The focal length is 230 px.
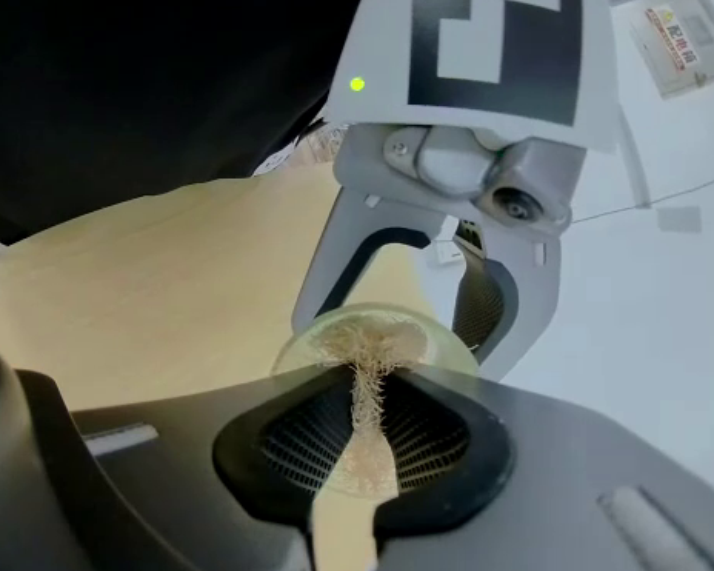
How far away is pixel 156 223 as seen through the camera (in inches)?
7.21

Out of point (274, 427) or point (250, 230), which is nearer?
point (274, 427)

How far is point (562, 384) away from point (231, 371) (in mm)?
613

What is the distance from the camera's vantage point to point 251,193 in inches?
9.86

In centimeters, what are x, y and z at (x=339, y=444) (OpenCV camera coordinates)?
(-0.7, 6.1, 8.4)

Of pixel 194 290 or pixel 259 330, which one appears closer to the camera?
pixel 194 290

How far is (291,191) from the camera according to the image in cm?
28.5

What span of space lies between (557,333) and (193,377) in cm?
77.2

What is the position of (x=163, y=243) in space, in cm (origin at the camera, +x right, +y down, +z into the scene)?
(-18.9, -3.3, 18.8)

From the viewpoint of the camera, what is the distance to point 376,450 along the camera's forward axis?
9.0 cm

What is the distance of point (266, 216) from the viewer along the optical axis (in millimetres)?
263

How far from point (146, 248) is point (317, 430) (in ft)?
0.75

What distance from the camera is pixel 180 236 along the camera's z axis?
20.0cm

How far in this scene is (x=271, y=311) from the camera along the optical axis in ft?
0.84

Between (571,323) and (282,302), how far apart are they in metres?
0.73

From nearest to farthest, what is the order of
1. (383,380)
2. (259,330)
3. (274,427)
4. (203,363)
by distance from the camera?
(274,427), (383,380), (203,363), (259,330)

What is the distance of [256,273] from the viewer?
0.820 feet

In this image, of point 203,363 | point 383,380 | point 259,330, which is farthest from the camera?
point 259,330

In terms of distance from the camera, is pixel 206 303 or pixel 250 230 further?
pixel 250 230

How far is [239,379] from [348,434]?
182 millimetres

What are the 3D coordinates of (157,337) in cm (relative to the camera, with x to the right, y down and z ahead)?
(-18.3, 5.5, 18.1)

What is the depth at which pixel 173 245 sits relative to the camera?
194mm

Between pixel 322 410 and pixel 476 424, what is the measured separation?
44 millimetres
